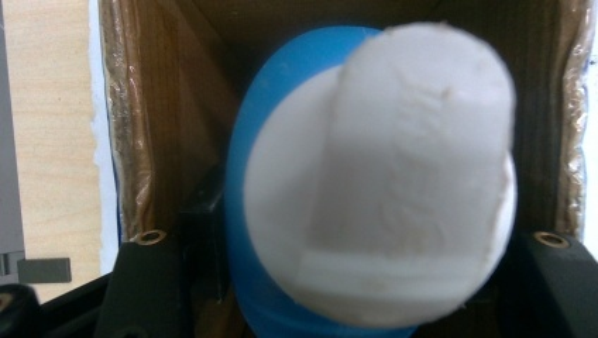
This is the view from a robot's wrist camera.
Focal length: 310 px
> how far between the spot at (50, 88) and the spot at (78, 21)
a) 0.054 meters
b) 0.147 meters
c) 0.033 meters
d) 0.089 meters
a
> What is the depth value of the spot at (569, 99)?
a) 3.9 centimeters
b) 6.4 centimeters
b
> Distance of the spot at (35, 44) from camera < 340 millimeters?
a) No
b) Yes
b
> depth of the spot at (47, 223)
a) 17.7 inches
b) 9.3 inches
b
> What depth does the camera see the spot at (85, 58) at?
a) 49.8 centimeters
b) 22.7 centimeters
b
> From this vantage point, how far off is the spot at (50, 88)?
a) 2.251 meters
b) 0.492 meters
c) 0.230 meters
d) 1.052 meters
c
